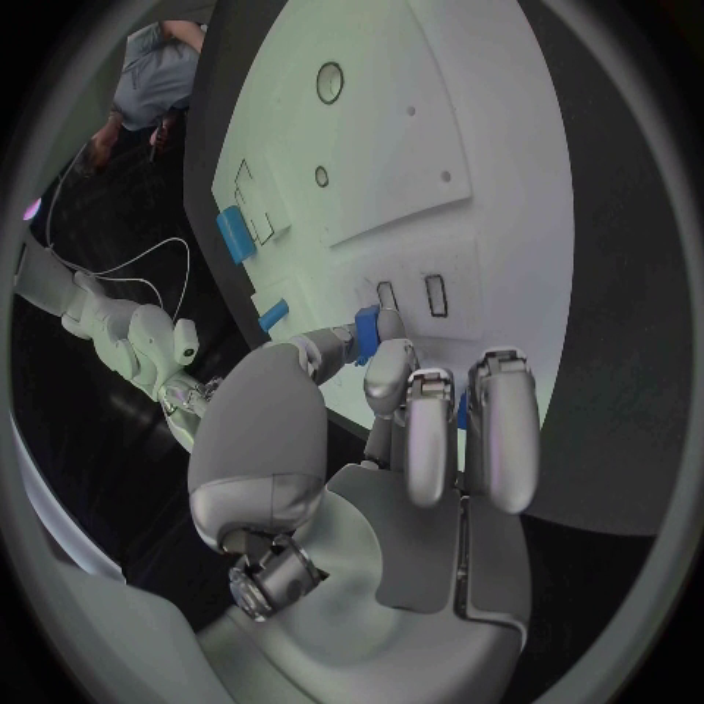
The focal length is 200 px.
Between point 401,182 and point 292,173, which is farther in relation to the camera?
point 292,173

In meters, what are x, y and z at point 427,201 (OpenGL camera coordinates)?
(0.038, 0.063, -0.089)

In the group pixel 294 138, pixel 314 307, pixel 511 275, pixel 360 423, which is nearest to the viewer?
pixel 511 275

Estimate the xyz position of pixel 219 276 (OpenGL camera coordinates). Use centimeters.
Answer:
(-40.5, 18.4, -49.9)

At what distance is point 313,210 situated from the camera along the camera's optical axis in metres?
0.141

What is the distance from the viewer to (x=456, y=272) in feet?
0.329

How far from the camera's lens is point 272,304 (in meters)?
0.274

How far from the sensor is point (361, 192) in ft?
0.357

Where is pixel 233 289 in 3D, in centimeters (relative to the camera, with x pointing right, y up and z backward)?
(-31.3, 13.2, -45.2)

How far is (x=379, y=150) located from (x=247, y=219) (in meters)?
0.201

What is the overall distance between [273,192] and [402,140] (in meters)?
0.136

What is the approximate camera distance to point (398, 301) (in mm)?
138

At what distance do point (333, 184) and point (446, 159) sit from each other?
0.248 ft

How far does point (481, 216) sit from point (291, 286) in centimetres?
20.1

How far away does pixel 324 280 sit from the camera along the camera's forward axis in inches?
7.41

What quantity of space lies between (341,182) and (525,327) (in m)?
0.135

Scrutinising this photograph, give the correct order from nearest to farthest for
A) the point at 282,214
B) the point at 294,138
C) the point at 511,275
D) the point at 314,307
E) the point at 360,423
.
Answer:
1. the point at 511,275
2. the point at 294,138
3. the point at 282,214
4. the point at 314,307
5. the point at 360,423

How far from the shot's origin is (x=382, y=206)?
0.106 meters

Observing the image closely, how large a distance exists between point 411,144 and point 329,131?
0.056 metres

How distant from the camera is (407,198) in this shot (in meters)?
0.095

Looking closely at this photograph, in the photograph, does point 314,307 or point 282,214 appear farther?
point 314,307

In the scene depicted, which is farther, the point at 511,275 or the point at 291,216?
the point at 291,216

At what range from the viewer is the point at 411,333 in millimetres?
145
